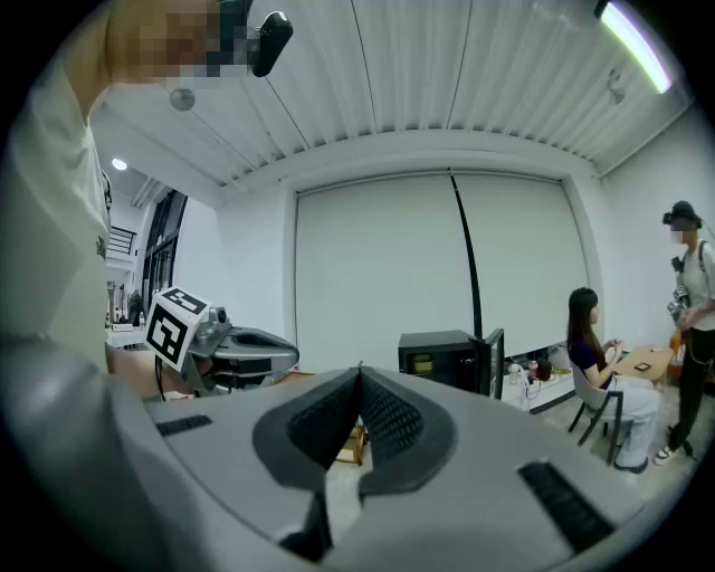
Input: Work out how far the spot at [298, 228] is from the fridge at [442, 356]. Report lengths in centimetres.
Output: 185.9
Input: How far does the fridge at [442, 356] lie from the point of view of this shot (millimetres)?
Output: 838
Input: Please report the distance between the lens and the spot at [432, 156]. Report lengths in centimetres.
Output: 141.4
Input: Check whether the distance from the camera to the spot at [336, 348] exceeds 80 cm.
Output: yes
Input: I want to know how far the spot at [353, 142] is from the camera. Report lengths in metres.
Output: 1.492
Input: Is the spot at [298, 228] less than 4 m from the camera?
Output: yes
